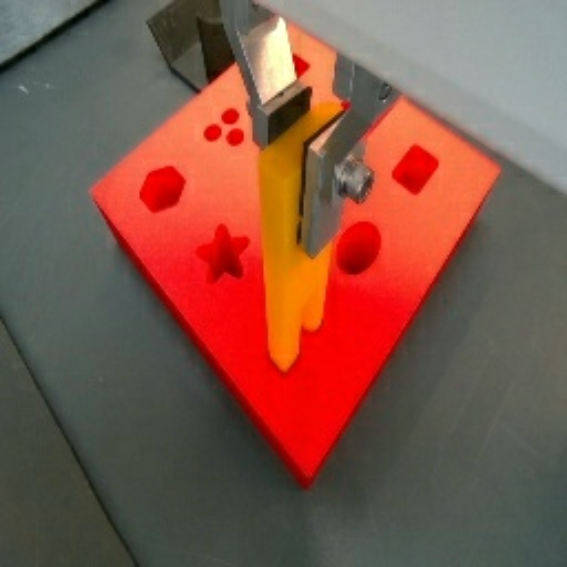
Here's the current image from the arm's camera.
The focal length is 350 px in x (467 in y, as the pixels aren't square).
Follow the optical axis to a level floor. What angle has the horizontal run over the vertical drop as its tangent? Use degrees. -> About 30°.
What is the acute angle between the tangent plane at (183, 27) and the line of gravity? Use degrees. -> About 37°.
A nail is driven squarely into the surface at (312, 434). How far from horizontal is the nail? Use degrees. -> About 89°.
